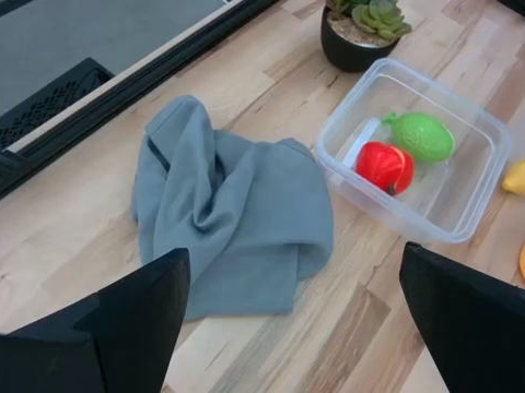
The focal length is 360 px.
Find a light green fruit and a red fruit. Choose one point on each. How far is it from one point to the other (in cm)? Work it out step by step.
Light green fruit: at (423, 137), depth: about 39.1 cm
Red fruit: at (384, 167), depth: about 35.2 cm
Gap in the image plane: about 6.9 cm
Depth gap = 39.1 - 35.2 = 3.9 cm
Distance = sqrt(gap in the image plane^2 + depth gap^2) = sqrt(6.9^2 + 3.9^2) = 7.9 cm
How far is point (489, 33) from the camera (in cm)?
55.6
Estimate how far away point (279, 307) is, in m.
0.321
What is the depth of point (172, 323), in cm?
9.1
